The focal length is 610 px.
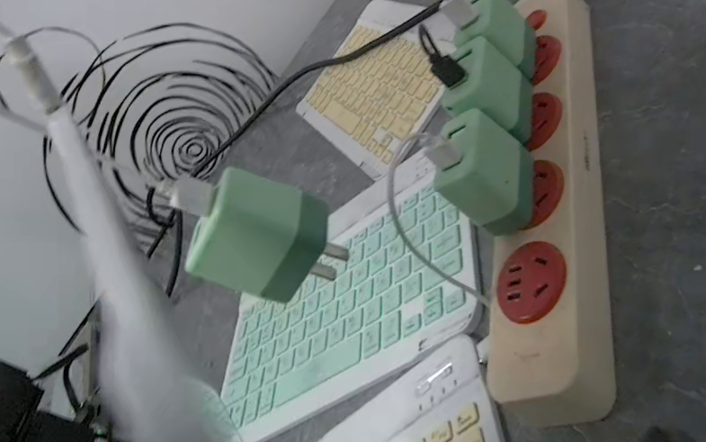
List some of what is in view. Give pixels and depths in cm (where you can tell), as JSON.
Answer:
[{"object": "green charger", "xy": [258, 234]}, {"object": "beige power strip", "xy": [559, 356], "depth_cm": 24.7}]

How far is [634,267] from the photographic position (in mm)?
269

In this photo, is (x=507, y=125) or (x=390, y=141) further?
(x=390, y=141)

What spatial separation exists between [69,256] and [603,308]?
0.761 m

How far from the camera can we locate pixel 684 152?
272 millimetres

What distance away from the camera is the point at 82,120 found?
80.1 cm

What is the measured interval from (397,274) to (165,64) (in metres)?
0.544

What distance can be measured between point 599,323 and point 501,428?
6.7cm

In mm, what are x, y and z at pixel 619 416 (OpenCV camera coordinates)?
(108, 71, 247)

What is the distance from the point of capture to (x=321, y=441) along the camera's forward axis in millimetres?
376

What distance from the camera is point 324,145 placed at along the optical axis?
58.2 centimetres

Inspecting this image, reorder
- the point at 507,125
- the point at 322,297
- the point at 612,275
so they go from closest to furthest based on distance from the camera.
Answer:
the point at 612,275, the point at 507,125, the point at 322,297

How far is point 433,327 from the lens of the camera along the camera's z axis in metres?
0.347

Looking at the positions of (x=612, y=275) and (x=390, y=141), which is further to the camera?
(x=390, y=141)

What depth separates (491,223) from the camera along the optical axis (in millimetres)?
287

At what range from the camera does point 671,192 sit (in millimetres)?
269

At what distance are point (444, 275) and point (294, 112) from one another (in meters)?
0.379

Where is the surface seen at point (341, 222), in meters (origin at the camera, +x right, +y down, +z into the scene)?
(-0.007, -0.002, 0.479)
